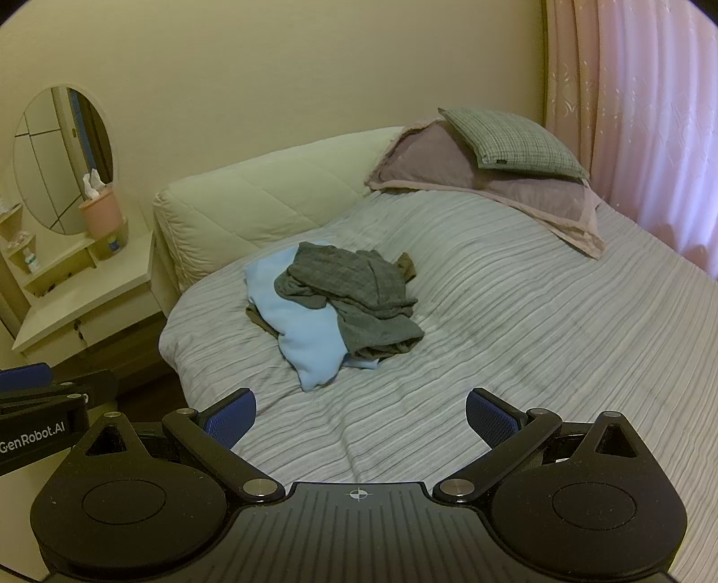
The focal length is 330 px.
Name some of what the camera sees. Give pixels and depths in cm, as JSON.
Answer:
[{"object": "grey garment", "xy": [359, 292], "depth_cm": 66.4}, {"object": "bed", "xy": [538, 314], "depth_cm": 61.4}]

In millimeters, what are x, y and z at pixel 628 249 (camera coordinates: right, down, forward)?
(855, -197, 789)

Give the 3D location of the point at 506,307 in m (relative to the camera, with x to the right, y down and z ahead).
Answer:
(0.295, -0.010, 0.616)

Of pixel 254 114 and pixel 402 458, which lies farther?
pixel 254 114

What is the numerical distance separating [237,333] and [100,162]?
3379 mm

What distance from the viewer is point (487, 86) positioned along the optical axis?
127.7cm

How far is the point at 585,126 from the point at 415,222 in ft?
4.470

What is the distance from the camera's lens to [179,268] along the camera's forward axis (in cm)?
106.0

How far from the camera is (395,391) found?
21.75 inches

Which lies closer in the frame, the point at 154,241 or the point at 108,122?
the point at 108,122

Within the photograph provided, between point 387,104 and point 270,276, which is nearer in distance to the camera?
point 270,276

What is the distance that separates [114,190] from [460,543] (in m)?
1.254

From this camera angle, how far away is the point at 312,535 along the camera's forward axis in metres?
0.046

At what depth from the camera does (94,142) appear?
237.9 centimetres

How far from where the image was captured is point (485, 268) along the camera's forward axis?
66.5 cm

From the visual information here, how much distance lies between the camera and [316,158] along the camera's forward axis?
3.395ft

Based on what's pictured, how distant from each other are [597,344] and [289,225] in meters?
0.927

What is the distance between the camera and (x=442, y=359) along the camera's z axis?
590 millimetres
